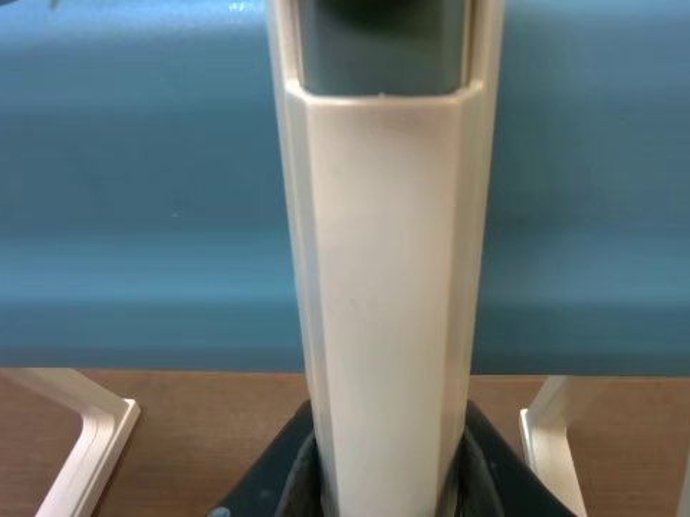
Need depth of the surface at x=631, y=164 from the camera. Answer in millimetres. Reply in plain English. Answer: 74 mm from the camera.
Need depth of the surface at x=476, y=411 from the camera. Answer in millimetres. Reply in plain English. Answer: 89 mm from the camera.
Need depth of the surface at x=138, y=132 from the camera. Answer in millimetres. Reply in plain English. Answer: 86 mm from the camera.
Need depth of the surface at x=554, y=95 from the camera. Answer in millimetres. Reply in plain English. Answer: 72 mm from the camera.
